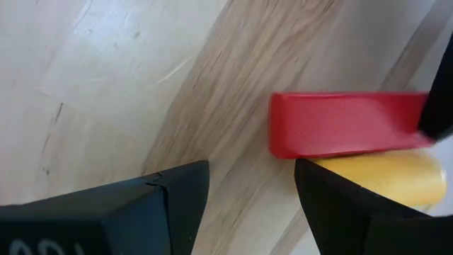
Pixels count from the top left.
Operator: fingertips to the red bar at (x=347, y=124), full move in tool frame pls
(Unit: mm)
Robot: right 45 mm, up 22 mm and forward 4 mm
